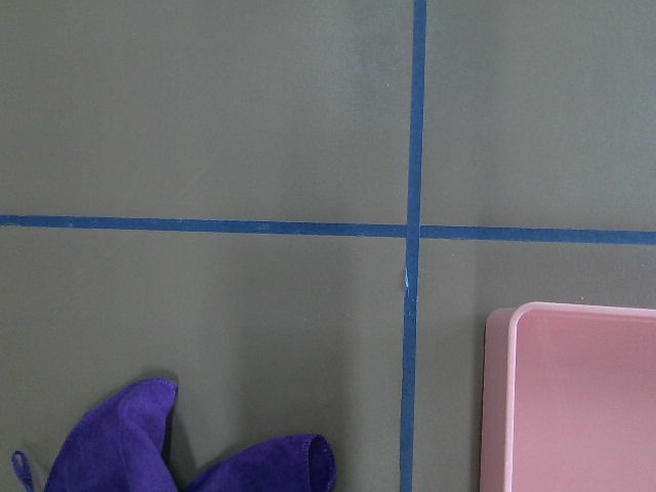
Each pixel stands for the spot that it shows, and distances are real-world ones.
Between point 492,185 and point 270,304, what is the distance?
200 mm

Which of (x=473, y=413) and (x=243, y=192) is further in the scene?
(x=243, y=192)

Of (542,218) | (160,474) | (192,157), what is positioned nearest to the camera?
(160,474)

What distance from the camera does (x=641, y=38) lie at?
367 mm

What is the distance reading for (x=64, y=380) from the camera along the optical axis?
39.8 centimetres

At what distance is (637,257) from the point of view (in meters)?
0.356

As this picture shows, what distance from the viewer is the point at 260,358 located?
1.252 feet

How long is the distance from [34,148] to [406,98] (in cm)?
32.4

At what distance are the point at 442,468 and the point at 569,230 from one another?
206 millimetres

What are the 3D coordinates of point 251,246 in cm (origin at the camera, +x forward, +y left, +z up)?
(38.8, 6.4, -0.2)

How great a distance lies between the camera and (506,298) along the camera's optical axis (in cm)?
36.4

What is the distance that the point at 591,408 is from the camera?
346mm

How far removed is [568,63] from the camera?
0.372 m

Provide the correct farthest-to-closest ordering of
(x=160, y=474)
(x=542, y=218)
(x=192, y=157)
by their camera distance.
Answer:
(x=192, y=157), (x=542, y=218), (x=160, y=474)

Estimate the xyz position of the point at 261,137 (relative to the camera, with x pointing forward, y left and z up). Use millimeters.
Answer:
(394, 56, 89)

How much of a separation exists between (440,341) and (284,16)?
296 millimetres

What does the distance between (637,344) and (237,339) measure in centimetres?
30.2

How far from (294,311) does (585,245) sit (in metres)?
0.230

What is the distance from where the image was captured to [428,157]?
14.89 inches

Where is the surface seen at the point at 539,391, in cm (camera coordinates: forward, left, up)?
(35.1, -15.6, -10.9)

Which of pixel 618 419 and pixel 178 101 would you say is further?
pixel 178 101

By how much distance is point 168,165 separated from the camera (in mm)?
400

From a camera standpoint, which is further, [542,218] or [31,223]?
[31,223]
